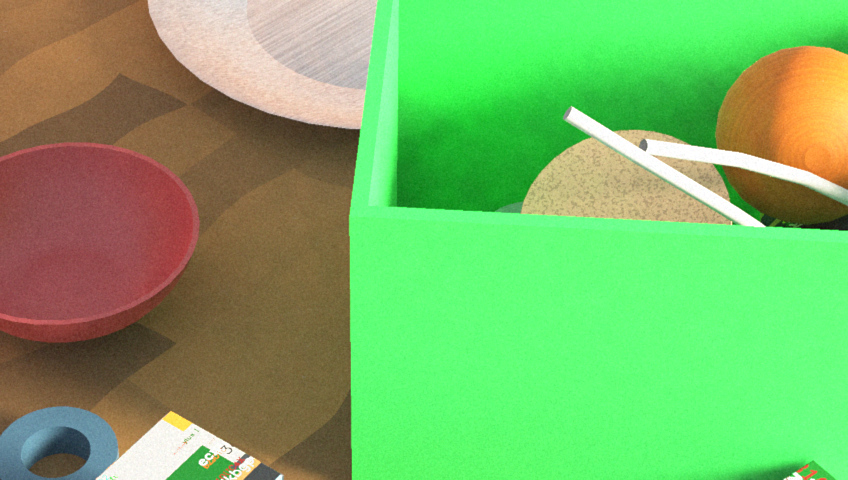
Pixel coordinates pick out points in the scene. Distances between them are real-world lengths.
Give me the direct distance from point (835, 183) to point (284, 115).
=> The segment joining point (835, 183) and point (284, 115) has a length of 32.5 centimeters.
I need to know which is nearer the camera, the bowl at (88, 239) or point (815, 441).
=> Of the bowl at (88, 239) and point (815, 441), the shallower in depth is point (815, 441).
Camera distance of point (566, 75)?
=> The z-distance from the camera to point (566, 75) is 112.5 centimeters.
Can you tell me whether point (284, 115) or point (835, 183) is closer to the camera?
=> Of point (284, 115) and point (835, 183), the lower depth value goes to point (835, 183).
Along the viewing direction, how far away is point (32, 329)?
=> The z-distance from the camera to point (32, 329) is 107.3 centimeters.
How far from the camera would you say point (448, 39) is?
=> From the viewpoint of this photo, point (448, 39) is 111.4 centimeters away.
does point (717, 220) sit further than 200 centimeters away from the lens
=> No.
